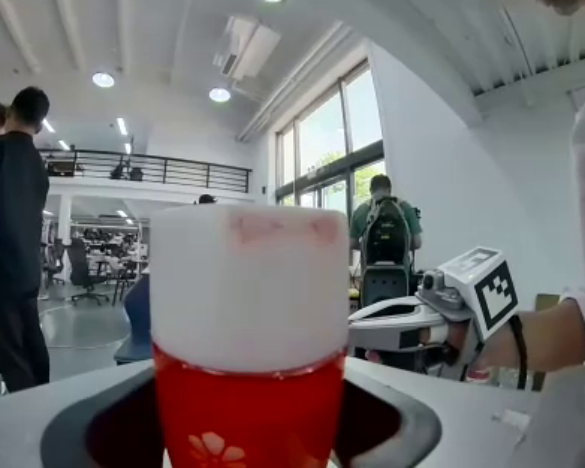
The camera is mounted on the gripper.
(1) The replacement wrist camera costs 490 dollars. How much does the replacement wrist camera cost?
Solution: 490 dollars
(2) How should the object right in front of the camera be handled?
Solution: Keep it upright and grip it gently
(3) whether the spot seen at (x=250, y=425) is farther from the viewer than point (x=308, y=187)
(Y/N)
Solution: N
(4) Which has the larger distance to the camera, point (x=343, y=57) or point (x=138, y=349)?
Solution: Point (x=343, y=57)
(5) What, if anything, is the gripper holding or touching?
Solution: It seems to have a red and white cup-like object between its dark jaws.
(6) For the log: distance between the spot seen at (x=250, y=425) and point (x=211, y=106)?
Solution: 7.36 m
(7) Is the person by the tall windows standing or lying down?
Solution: Standing up
